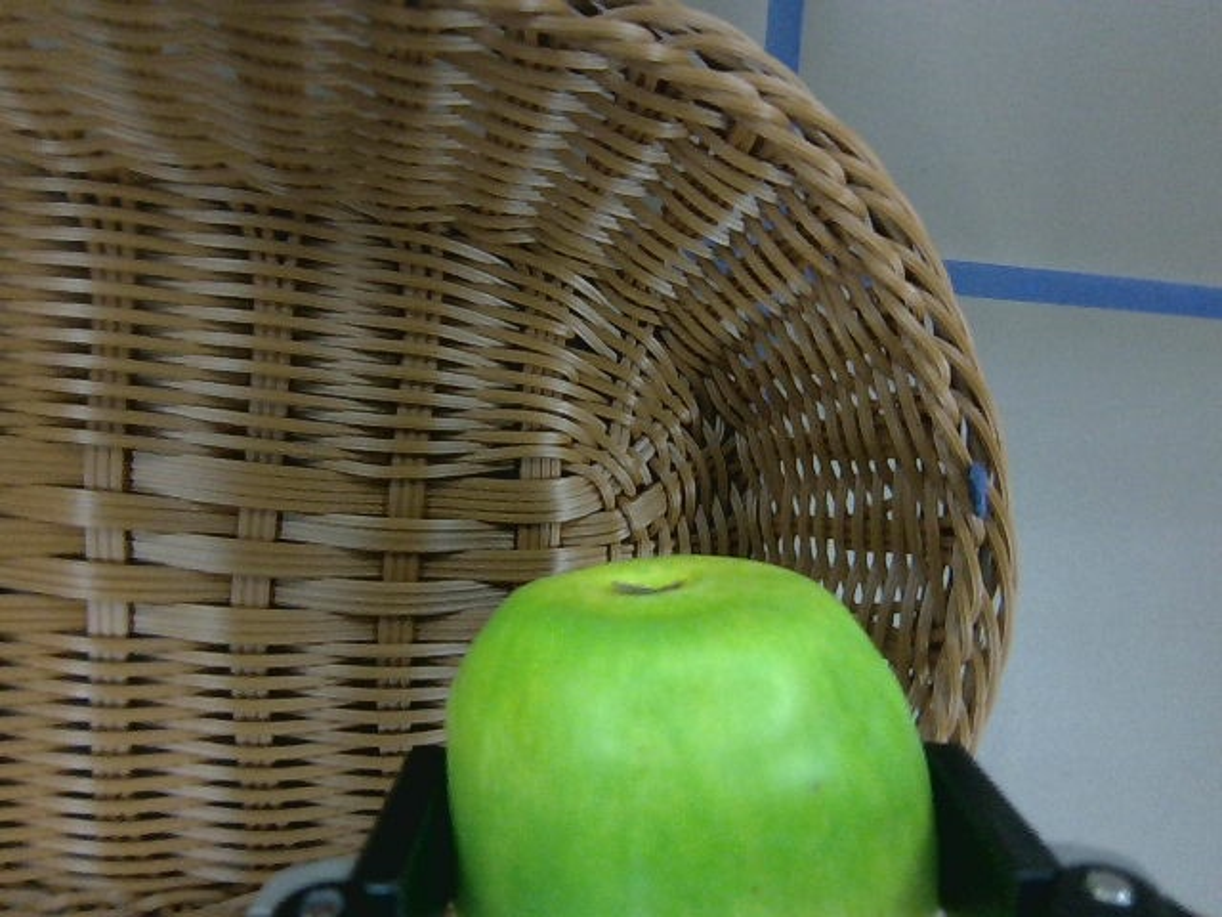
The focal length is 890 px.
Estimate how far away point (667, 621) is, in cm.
14.4
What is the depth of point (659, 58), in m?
0.166
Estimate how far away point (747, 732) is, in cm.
12.9
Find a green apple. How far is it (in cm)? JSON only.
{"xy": [686, 747], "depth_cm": 12.8}
